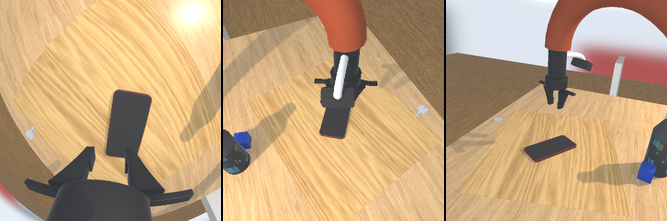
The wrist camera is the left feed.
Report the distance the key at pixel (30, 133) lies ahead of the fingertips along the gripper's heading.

11.3 cm along the approach axis.

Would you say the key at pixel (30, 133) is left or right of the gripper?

Pretty sure it's left.

